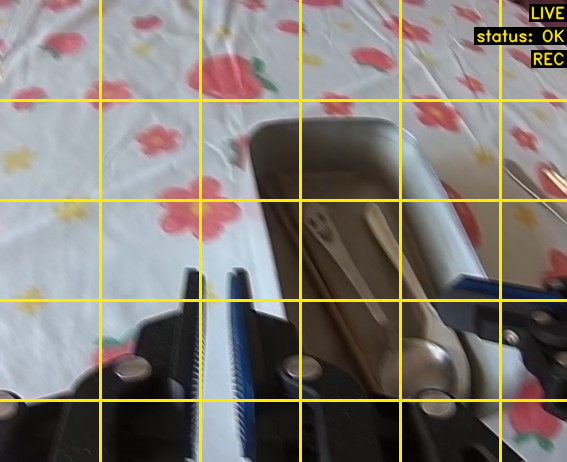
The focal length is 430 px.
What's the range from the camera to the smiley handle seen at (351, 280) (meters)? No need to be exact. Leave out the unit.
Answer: 0.28
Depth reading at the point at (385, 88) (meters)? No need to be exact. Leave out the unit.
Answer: 0.42
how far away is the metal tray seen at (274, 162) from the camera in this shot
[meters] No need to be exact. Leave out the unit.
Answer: 0.30
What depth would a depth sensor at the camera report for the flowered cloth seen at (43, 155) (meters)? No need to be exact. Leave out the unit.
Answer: 0.30
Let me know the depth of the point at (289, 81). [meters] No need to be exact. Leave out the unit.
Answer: 0.40
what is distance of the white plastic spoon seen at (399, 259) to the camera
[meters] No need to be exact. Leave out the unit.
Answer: 0.28
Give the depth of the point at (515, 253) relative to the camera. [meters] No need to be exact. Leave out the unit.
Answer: 0.31
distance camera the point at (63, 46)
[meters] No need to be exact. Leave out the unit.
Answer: 0.39
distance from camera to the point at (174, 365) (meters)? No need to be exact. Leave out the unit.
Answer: 0.08
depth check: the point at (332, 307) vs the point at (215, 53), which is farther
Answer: point at (215, 53)
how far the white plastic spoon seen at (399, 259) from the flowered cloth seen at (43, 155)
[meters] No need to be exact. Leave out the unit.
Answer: 0.28
